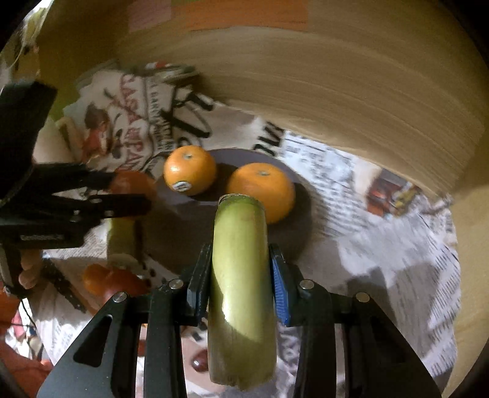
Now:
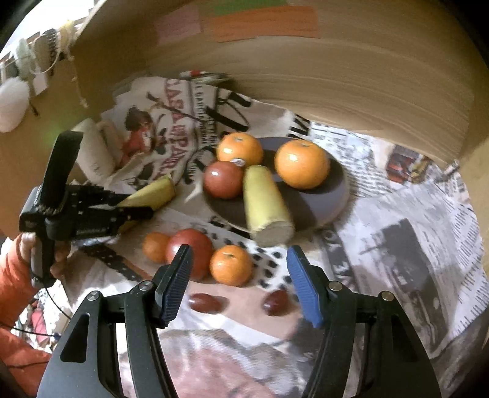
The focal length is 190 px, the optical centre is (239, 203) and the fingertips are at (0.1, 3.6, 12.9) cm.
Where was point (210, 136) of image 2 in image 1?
[166, 141]
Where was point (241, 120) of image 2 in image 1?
[201, 126]
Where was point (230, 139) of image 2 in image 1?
[178, 156]
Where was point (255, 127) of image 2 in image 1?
[217, 134]
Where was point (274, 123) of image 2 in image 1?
[240, 130]
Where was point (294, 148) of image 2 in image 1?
[251, 175]
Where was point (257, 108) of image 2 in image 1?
[221, 112]
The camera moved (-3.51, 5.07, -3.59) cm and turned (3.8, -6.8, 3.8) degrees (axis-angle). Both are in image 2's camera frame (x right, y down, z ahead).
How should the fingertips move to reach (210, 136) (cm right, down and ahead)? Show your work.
Same point in image 1: (166, 141)
Lens distortion: small
With the camera's turn undone = (166, 141) rotated by (-3.8, 6.8, -3.8) degrees = (189, 161)
Parallax in y = 161 − 136 = 25 px
Pixels from centre = 161 − 203 = -42 px
Depth = (focal length × move down − pixels from centre × move ahead) ÷ parallax = (190 × 5.07 − (-42) × (-3.59)) ÷ 25 = (963.3 − 150.78) ÷ 25 = 812.52 ÷ 25 = 32.5 cm
Right of the camera ≈ -5.2 cm
Down from the camera ≈ -12.1 cm
Offset = (right, down, depth) − fingertips = (-5.2, -12.1, 32.5) − (0.1, 3.6, 12.9) = (-5.3, -15.7, 19.6) cm
Would closing now pinch that exact spot? no
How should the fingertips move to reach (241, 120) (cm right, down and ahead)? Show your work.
Same point in image 1: (201, 126)
Lens distortion: small
With the camera's turn undone = (201, 126) rotated by (-3.8, 6.8, -3.8) degrees = (220, 143)
Parallax in y = 143 − 120 = 23 px
Pixels from centre = 143 − 203 = -60 px
Depth = (focal length × move down − pixels from centre × move ahead) ÷ parallax = (190 × 5.07 − (-60) × (-3.59)) ÷ 23 = (963.3 − 215.4) ÷ 23 = 747.9 ÷ 23 = 32.5 cm
Right of the camera ≈ 0.3 cm
Down from the camera ≈ -15.0 cm
Offset = (right, down, depth) − fingertips = (0.3, -15.0, 32.5) − (0.1, 3.6, 12.9) = (0.2, -18.6, 19.6) cm
Would closing now pinch that exact spot? no
